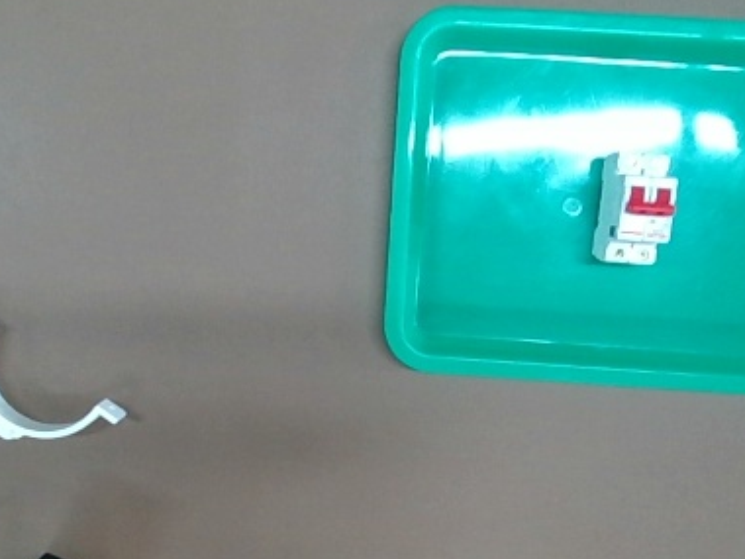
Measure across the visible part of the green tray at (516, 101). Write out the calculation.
True size ≈ 26.2 cm
Edge pixels: (618, 382), (641, 16)
Size in pixels = sqrt((641 - 618)^2 + (382 - 16)^2) = 367 px
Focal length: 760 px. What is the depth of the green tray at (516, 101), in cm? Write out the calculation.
Distance from the camera = focal length * true size / size in pixels = 760 * 26.2 / 367 = 54.3 cm
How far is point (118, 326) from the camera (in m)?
0.61
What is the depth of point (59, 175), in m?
0.59
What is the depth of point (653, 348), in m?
0.59
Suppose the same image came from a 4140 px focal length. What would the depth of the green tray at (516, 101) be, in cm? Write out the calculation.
Distance from the camera = focal length * true size / size in pixels = 4140 * 26.2 / 367 = 295.6 cm
